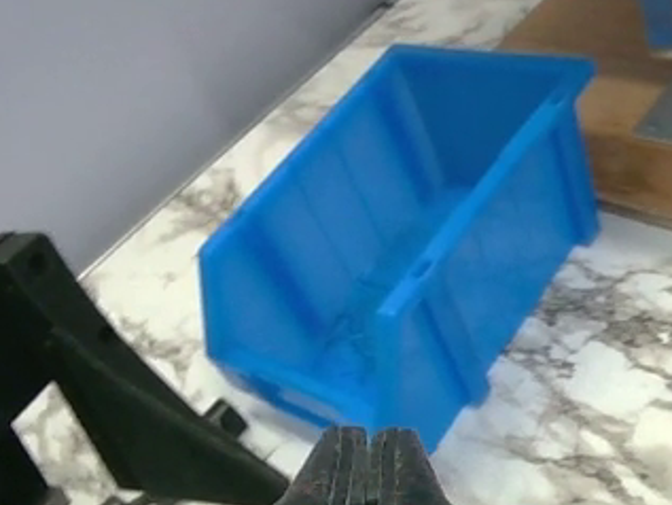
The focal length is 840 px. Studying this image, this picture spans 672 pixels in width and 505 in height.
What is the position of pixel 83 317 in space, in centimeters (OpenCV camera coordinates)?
(-8.1, 2.1, 27.4)

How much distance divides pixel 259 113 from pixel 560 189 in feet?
1.471

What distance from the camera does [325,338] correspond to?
55.7cm

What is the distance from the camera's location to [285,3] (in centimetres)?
86.1

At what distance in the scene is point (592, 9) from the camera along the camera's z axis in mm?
699

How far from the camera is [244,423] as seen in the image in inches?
20.74

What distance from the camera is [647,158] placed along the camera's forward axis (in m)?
0.544

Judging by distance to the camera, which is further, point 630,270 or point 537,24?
point 537,24

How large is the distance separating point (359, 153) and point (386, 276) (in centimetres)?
8.6

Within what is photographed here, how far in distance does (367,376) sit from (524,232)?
0.134m

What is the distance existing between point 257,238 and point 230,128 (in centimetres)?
37.4

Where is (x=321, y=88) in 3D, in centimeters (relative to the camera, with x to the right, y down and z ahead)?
(-1.2, -15.2, 80.4)

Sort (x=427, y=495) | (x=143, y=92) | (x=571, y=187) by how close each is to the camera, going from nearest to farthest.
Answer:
1. (x=427, y=495)
2. (x=571, y=187)
3. (x=143, y=92)

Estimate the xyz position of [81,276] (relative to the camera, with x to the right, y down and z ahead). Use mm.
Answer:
(-223, 23, 756)

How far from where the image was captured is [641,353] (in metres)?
0.453

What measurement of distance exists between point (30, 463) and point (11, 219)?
0.495m

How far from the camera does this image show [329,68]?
0.818 metres

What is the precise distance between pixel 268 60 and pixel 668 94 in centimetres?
42.5

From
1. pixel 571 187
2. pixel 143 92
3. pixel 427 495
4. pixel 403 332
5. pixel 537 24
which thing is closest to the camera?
pixel 427 495

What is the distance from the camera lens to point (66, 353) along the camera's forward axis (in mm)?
268

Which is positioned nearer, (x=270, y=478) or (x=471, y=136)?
(x=270, y=478)

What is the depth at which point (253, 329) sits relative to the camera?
1.700 ft
